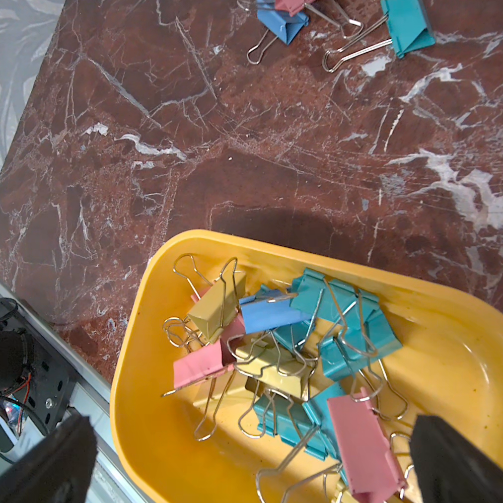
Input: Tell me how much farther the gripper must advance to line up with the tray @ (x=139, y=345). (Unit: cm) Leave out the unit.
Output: 13.3
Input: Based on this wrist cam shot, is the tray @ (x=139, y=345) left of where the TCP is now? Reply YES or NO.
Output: YES
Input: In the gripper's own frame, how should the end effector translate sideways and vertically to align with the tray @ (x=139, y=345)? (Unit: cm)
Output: 8.7 to the left, 9.6 down
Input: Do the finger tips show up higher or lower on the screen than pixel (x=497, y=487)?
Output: higher
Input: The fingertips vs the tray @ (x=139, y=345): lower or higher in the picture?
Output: lower
